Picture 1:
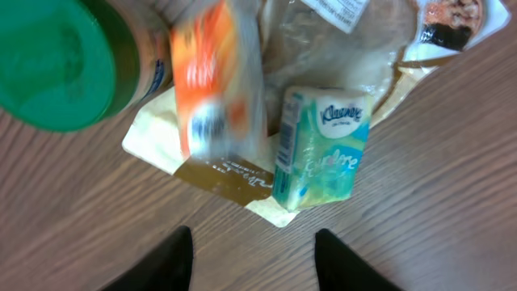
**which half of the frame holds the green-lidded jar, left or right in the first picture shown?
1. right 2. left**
2

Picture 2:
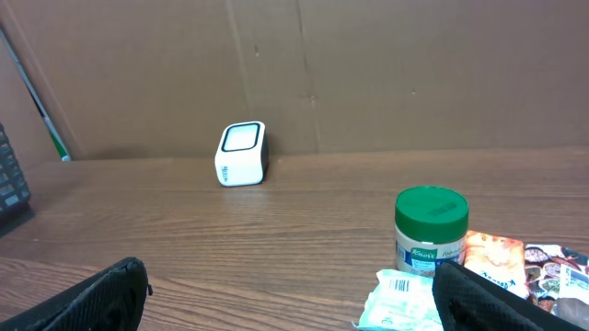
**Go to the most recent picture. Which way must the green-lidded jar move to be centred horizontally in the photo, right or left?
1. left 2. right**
1

